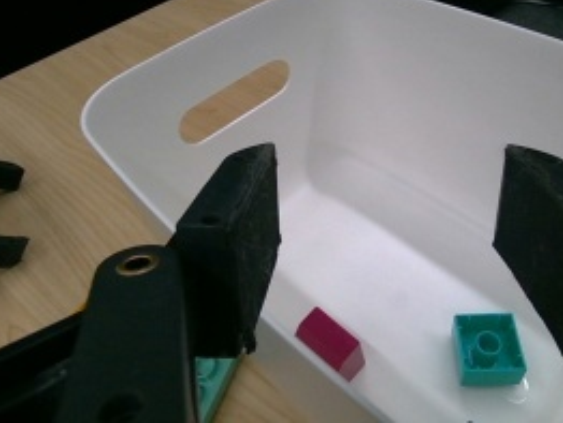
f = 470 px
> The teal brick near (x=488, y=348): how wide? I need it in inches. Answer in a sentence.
To grasp the teal brick near (x=488, y=348), the gripper must open about 1.3 in.
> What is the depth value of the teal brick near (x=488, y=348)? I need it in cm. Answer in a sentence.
The range from the camera to the teal brick near (x=488, y=348) is 25.2 cm.
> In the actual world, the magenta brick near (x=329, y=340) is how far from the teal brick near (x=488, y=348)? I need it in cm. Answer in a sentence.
The segment joining the magenta brick near (x=329, y=340) and the teal brick near (x=488, y=348) has a length of 8.7 cm.
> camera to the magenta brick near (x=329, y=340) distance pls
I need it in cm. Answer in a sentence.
Relative to the camera, the magenta brick near (x=329, y=340) sits at a depth of 23.8 cm.
